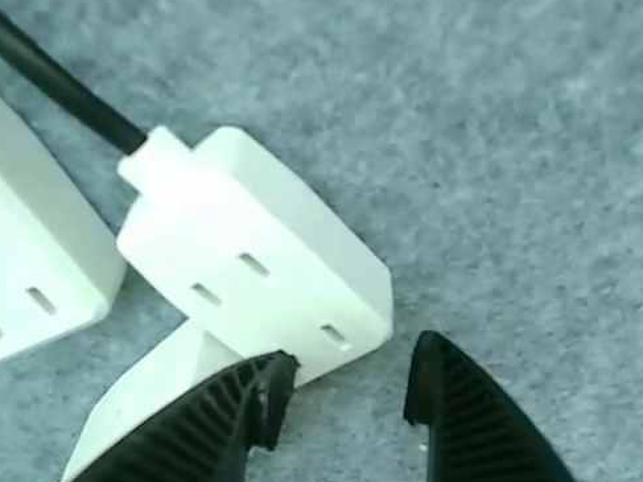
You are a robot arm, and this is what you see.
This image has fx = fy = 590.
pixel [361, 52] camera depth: 14.5 centimetres
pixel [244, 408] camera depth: 11.0 centimetres
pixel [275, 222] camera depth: 13.5 centimetres
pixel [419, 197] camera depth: 16.5 centimetres
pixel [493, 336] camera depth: 18.9 centimetres
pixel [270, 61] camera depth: 14.5 centimetres
